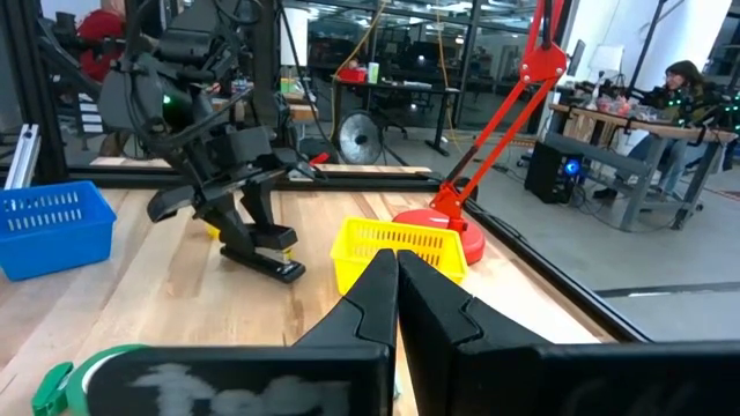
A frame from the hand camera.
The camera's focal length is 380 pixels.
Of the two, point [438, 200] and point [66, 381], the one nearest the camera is point [66, 381].
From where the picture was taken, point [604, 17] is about 3.09 m away.
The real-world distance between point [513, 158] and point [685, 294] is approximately 2.22 m.
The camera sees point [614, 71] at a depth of 2.68 m.
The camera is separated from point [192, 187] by 0.40 m.
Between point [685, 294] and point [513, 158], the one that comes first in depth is point [685, 294].
